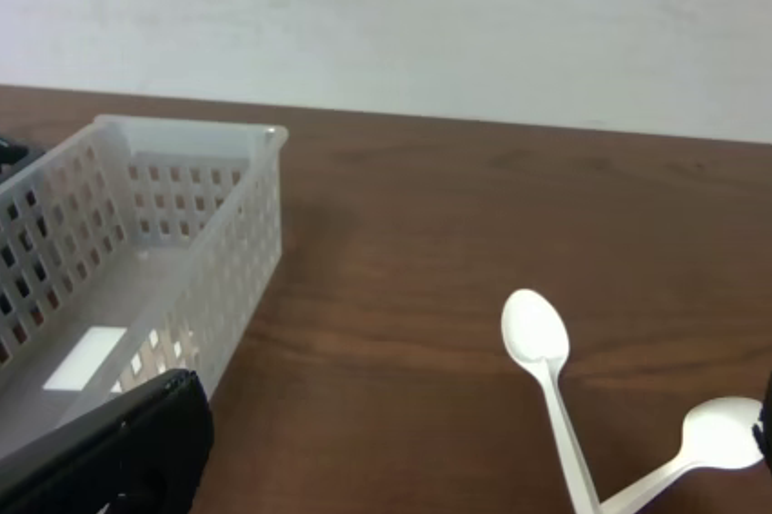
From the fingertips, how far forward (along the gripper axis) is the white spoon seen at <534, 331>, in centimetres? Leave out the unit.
21.7
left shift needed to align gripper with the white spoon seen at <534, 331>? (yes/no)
No
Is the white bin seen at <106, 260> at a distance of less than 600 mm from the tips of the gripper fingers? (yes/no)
Yes
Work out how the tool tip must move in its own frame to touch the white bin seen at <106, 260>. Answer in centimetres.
left by 23.6 / down by 11.9 / forward by 25.0
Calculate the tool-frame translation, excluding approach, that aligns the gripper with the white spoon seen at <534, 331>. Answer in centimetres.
right by 3.5 / down by 14.7
